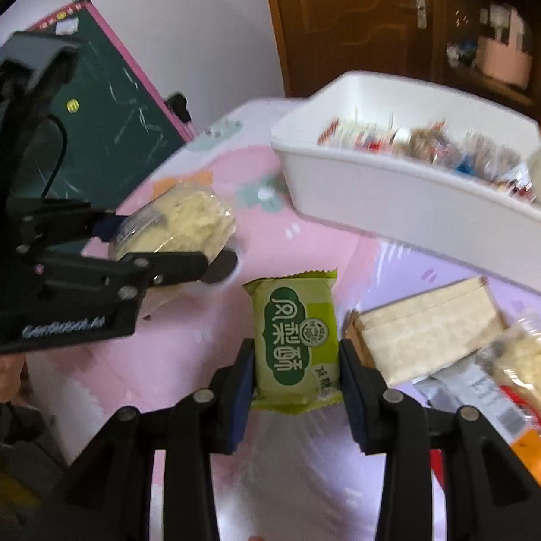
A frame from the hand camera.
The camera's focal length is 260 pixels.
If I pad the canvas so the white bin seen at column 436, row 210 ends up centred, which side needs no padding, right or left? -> left
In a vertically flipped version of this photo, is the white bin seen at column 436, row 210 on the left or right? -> right
